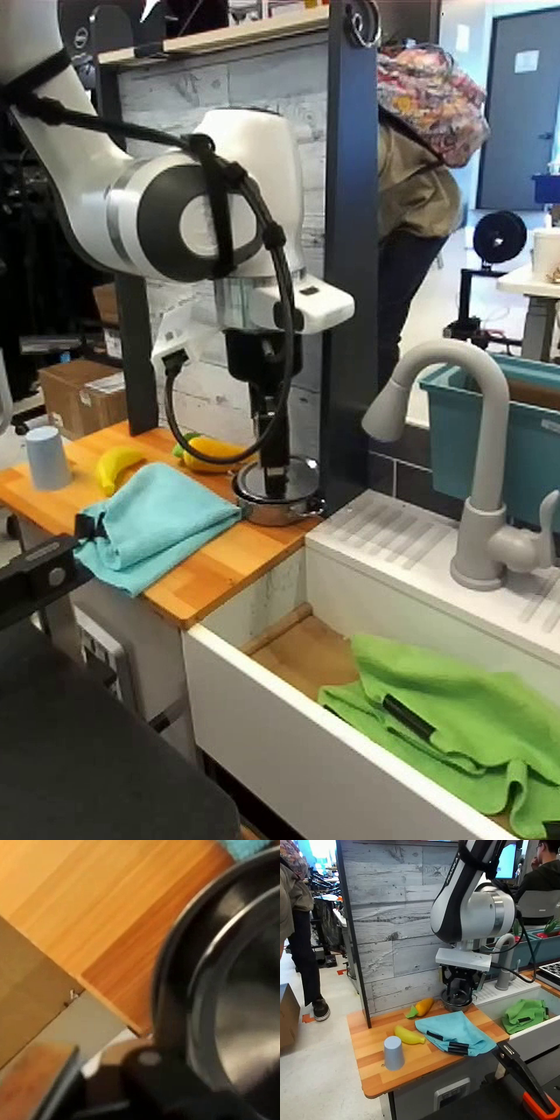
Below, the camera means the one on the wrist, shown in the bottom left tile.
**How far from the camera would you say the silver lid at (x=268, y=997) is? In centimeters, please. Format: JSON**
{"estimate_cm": 17.1}

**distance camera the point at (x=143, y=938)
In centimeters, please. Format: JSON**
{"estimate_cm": 21.1}

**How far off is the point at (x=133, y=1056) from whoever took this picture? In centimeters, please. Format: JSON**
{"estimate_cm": 12.5}

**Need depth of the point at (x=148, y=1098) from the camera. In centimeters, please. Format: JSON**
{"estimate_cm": 11.3}

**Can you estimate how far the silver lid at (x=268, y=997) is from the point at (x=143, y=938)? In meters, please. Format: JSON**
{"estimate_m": 0.057}

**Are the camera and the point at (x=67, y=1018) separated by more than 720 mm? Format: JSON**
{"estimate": false}

